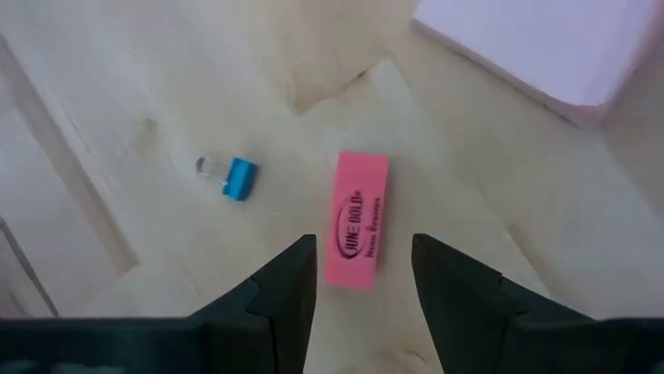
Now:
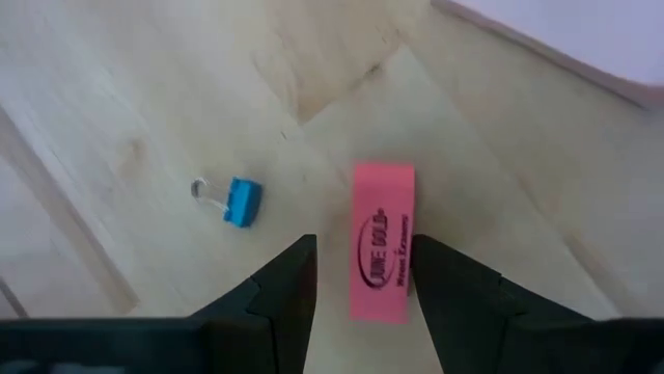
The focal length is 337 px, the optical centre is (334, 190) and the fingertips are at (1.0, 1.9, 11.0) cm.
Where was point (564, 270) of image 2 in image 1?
[506, 253]
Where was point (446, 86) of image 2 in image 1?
[419, 95]
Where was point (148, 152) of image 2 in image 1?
[160, 130]
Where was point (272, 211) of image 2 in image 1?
[265, 188]
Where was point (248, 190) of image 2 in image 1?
[246, 169]
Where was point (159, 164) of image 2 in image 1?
[168, 142]
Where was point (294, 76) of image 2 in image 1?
[292, 76]
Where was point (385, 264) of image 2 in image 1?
[358, 238]
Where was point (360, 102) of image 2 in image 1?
[347, 102]
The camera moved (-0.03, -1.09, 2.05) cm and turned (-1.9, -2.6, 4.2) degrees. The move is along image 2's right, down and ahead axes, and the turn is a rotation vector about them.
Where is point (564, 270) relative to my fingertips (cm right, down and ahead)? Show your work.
Match in image 1: (506, 253)
Lens distortion: small
Corrected for the turn = (506, 253) rotated by (1.9, 2.6, -4.2) degrees = (529, 229)
Disparity in y = 229 - 270 = -41 px
Pixels from centre = 229 - 190 = 39 px
Depth = (focal length × move down - pixels from centre × move ahead) / disparity = (337 × (-1.09) - 39 × 2.05) / (-41) = (-367.33 - 79.95) / (-41) = -447.28 / (-41) = 10.9 cm
Right of the camera = (x - centre x) × depth / focal length = (564 - 334) × 10.9 / 337 = 7.4 cm
Down from the camera = (y - centre y) × depth / focal length = (270 - 190) × 10.9 / 337 = 2.6 cm
From the fingertips = (right, down, depth) - fingertips = (7.4, 2.6, 10.9) - (1.0, 1.9, 11.0) = (6.4, 0.7, -0.1) cm
Would closing now pinch that exact spot? no
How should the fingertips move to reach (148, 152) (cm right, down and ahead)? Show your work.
Match in image 1: (160, 130)
Lens distortion: small
Corrected for the turn = (160, 130) rotated by (1.9, 2.6, -4.2) degrees = (174, 132)
Disparity in x = 174 - 148 = 26 px
Pixels from centre = 174 - 334 = -160 px
Depth = (focal length × move right - pixels from centre × move ahead) / disparity = (337 × (-0.03) - (-160) × 2.05) / 26 = (-10.11 - (-328)) / 26 = 317.89 / 26 = 12.2 cm
Right of the camera = (x - centre x) × depth / focal length = (148 - 334) × 12.2 / 337 = -6.7 cm
Down from the camera = (y - centre y) × depth / focal length = (152 - 190) × 12.2 / 337 = -1.4 cm
From the fingertips = (right, down, depth) - fingertips = (-6.7, -1.4, 12.2) - (1.0, 1.9, 11.0) = (-7.7, -3.3, 1.2) cm
Would closing now pinch that exact spot? no
